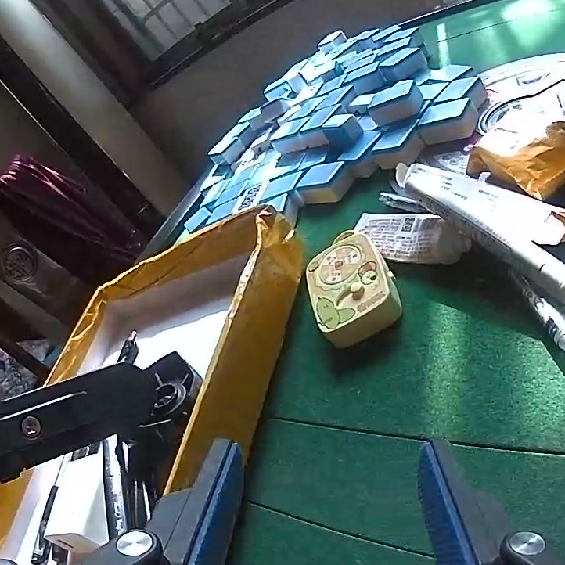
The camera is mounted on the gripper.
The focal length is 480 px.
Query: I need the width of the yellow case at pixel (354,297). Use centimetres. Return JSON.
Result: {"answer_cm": 4.7}
